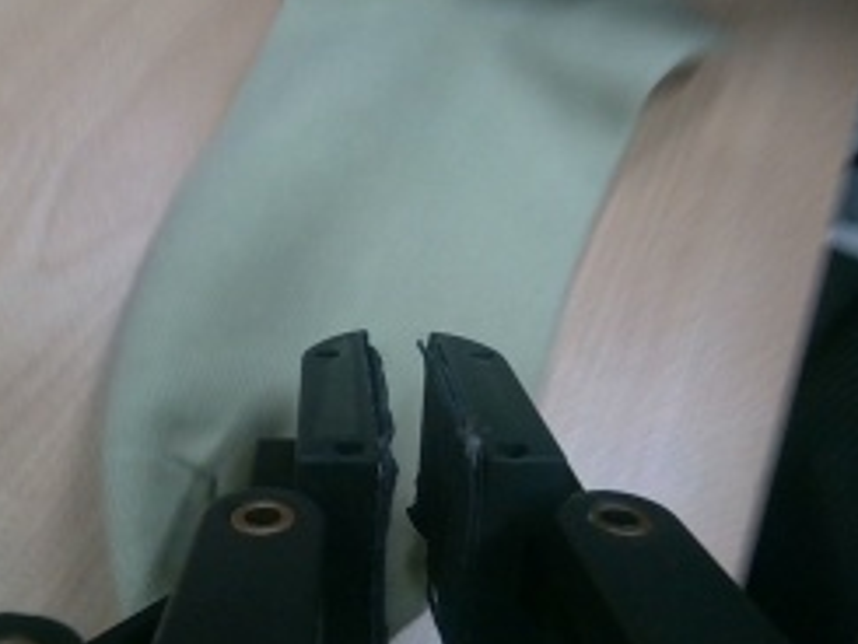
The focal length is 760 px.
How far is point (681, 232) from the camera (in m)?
0.153
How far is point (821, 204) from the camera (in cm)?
16.2
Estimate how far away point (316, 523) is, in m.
0.068
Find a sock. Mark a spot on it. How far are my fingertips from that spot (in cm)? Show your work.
Where the fingertips would meet: pixel (390, 425), depth ≈ 11.4 cm
Sock: pixel (407, 180), depth ≈ 13.7 cm
Forward = object depth - fingertip depth = 13.7 - 11.4 = 2.3 cm
Right of the fingertips ≈ 0.5 cm
Down from the fingertips ≈ -4.3 cm
Distance = √(forward² + right² + down²) = √(2.3² + 0.5² + (-4.3)²) = 4.9 cm
